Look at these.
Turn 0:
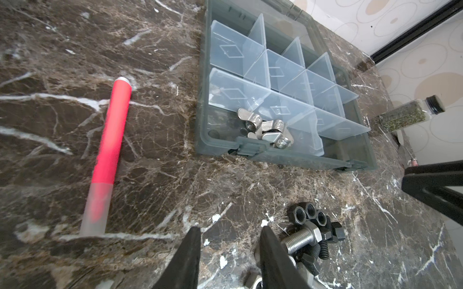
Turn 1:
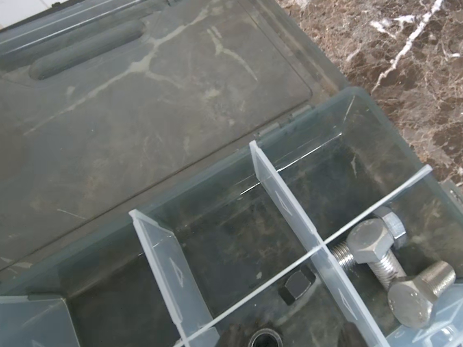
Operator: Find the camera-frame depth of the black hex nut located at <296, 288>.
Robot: 152mm.
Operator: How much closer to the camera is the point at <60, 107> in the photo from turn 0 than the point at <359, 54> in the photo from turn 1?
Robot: 85mm.
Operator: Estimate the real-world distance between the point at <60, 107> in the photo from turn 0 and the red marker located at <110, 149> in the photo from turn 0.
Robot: 59mm.
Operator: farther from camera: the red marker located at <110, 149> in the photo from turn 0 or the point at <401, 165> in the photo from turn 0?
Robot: The point at <401, 165> in the photo from turn 0.
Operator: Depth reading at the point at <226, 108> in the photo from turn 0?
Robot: 216mm.
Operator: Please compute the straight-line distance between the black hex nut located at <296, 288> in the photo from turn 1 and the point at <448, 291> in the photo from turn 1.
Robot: 92mm.
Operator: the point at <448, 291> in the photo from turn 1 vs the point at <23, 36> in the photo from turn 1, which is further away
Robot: The point at <23, 36> in the photo from turn 1.
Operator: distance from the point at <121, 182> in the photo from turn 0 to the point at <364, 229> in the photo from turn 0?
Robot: 371mm.
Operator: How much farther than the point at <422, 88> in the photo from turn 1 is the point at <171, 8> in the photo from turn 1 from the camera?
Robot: 71mm.
